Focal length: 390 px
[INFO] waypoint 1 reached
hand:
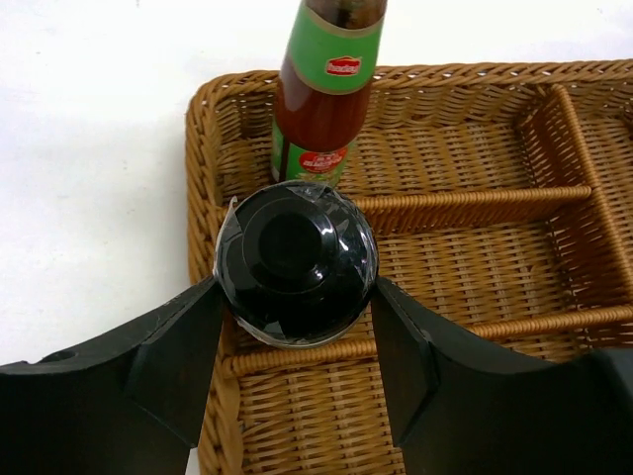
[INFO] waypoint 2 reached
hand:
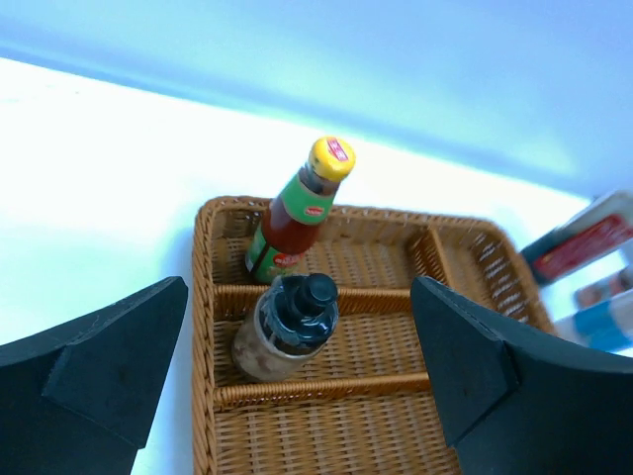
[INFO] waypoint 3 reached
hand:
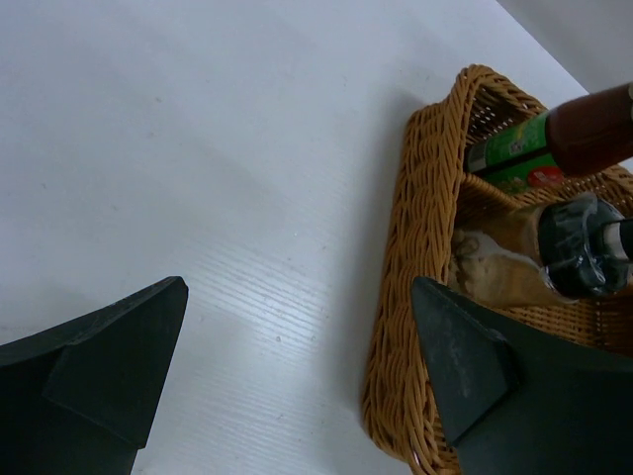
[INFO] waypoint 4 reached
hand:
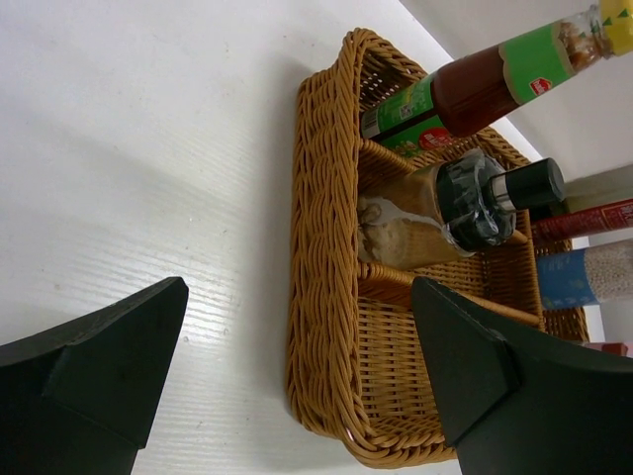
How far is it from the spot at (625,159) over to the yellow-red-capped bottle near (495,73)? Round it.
68 centimetres.

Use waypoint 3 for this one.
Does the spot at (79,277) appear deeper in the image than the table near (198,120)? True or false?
False.

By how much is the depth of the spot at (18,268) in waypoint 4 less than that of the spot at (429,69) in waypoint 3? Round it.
19 centimetres.

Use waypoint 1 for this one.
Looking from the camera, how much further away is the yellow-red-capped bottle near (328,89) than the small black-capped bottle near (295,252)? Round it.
6 centimetres.

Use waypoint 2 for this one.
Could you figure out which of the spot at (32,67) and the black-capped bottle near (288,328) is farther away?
The spot at (32,67).

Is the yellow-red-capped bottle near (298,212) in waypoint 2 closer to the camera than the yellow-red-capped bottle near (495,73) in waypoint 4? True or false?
False.

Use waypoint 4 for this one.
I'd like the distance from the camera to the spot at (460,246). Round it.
23 centimetres.

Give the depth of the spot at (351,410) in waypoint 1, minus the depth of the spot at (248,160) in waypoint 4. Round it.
-17 centimetres.

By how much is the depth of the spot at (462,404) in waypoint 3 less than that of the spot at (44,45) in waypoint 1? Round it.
23 centimetres.

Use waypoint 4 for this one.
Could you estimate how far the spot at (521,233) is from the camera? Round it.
40 centimetres.

